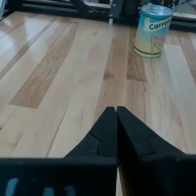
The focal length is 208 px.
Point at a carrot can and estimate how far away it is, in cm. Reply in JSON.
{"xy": [151, 31], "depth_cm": 43.4}
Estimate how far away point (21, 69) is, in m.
0.401
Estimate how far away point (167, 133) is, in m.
0.296
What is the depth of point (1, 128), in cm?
28.4
